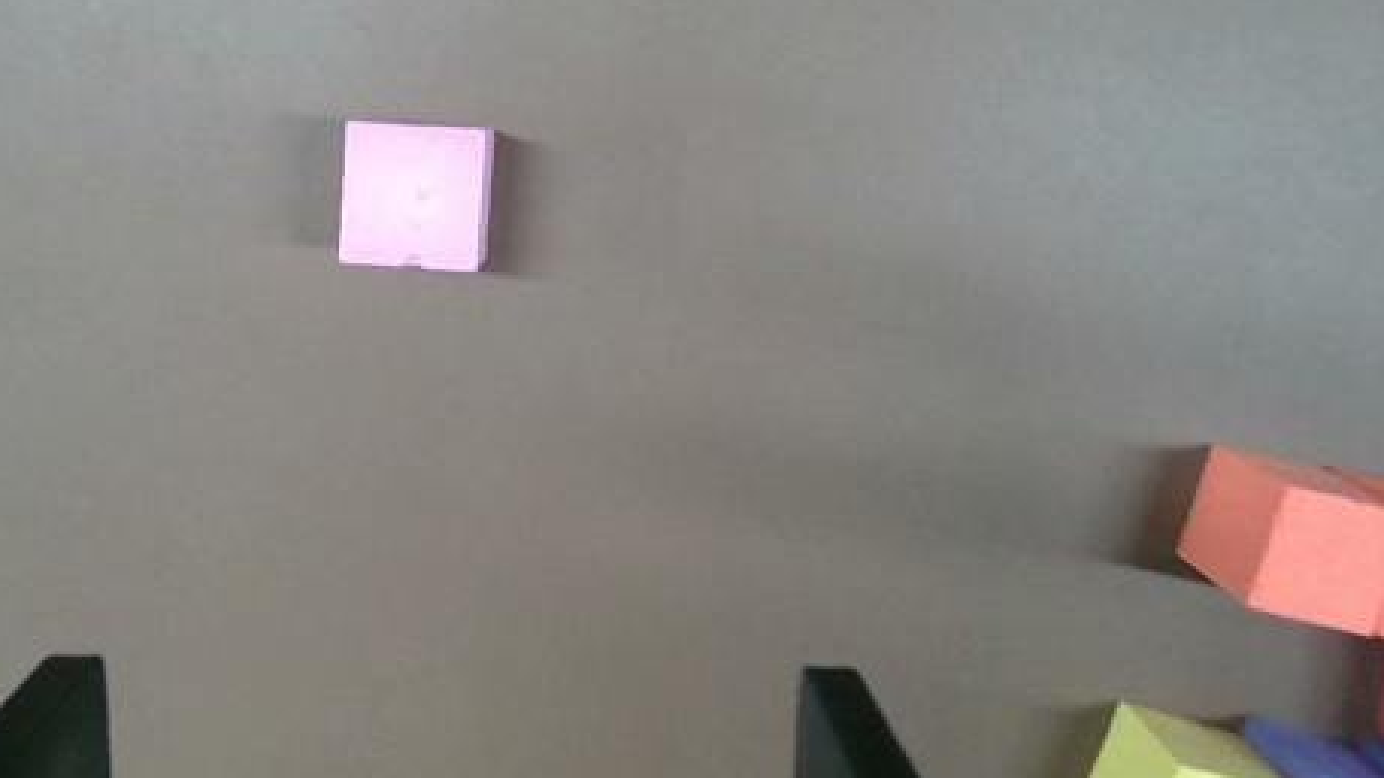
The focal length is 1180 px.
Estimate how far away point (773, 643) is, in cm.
59.5
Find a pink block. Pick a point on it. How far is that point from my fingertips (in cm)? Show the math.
Where the fingertips would meet: pixel (453, 729), depth ≈ 16.4 cm
Pink block: pixel (413, 180), depth ≈ 50.6 cm
Forward = object depth - fingertip depth = 50.6 - 16.4 = 34.2 cm
Right of the fingertips ≈ -3.9 cm
Down from the fingertips ≈ -10.8 cm
Straight-line distance = √(forward² + right² + down²) = √(34.2² + (-3.9)² + (-10.8)²) = 36.1 cm
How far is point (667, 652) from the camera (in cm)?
59.8
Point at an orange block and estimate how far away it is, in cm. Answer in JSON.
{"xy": [1309, 546], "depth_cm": 51.5}
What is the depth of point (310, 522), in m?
0.59
